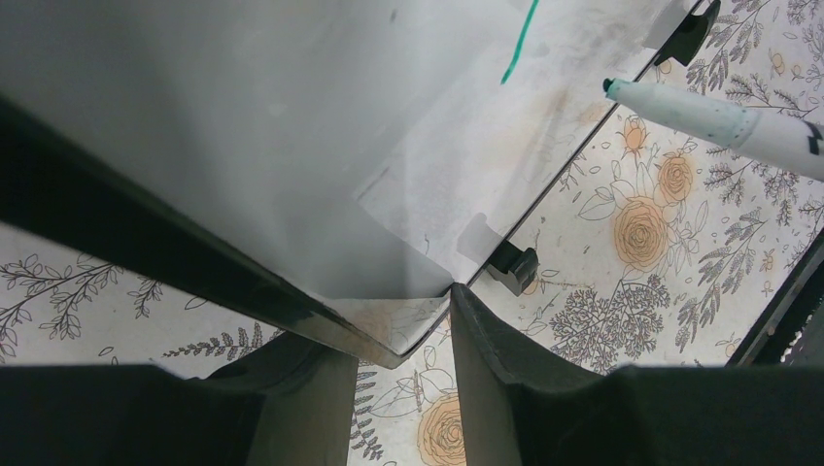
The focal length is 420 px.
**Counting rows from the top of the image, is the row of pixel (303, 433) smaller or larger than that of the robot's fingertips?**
The row number is larger for pixel (303, 433).

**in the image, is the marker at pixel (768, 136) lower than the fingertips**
No.

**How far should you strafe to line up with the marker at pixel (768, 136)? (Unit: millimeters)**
I'd say 78 mm right.

